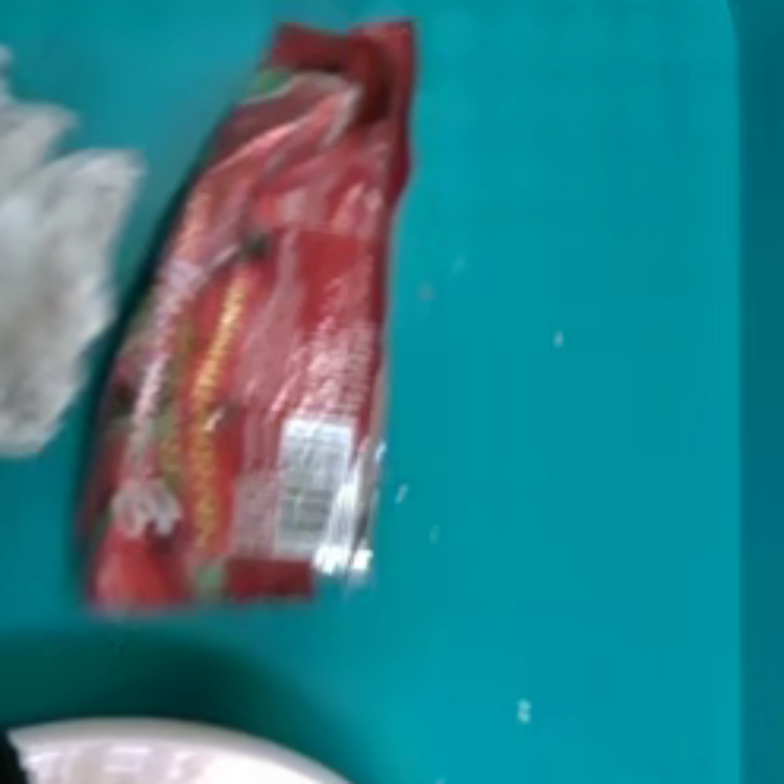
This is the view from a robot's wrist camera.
Q: How long would the red crinkled snack wrapper be if I held it up to a ruler?
A. 128 millimeters B. 66 millimeters
A: A
Q: Not the length, the width: how wide is the red crinkled snack wrapper?
A. 95 millimeters B. 17 millimeters C. 54 millimeters D. 30 millimeters
A: C
Q: What's the distance from my viewpoint to the red crinkled snack wrapper?
A. 149 millimeters B. 218 millimeters
A: B
